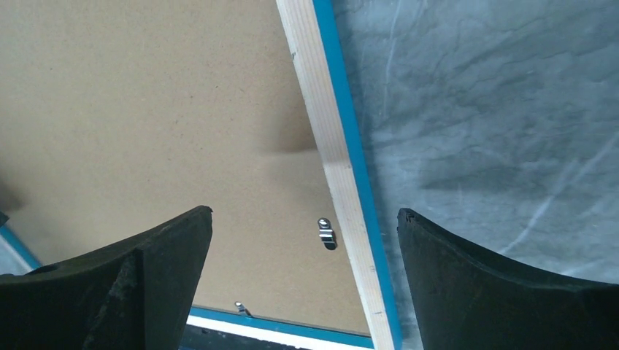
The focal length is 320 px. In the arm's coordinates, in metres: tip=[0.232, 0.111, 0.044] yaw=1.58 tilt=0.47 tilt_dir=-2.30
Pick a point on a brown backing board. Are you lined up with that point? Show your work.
Brown backing board: at (155, 125)
Going straight down, the gripper lands at: (327, 175)
Offset right in the image ≈ -0.116 m
Offset up in the image ≈ 0.015 m
Image right, in the arm's axes = (cos(yaw), sin(yaw)) = (cos(1.58), sin(1.58)) = (-0.009, 1.000)
Image up, in the arm's axes = (-sin(yaw), cos(yaw)) = (-1.000, -0.009)
Move = offset right · image right + offset up · image up = -0.116 · (-0.009, 1.000) + 0.015 · (-1.000, -0.009) = (-0.014, -0.116) m
Goal = tip + move = (0.232, 0.111) + (-0.014, -0.116) = (0.218, -0.005) m
Length of the move = √((-0.014)² + (-0.116)²) = 0.117 m
Lined up (within 0.02 m)? 0.117 ≥ 0.02, so no
